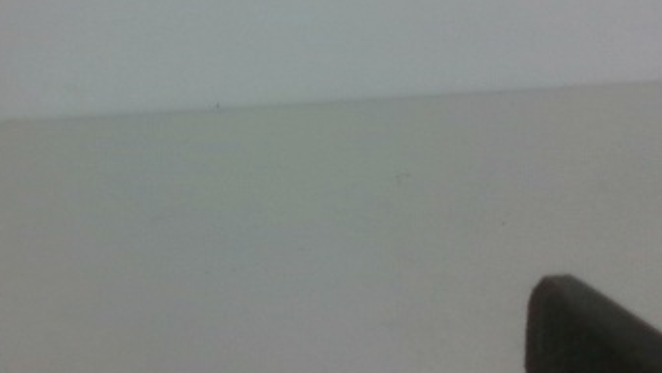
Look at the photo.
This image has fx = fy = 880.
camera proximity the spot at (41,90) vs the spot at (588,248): spot at (588,248)
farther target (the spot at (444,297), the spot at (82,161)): spot at (82,161)
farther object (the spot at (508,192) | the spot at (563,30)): spot at (563,30)
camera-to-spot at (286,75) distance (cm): 63.2
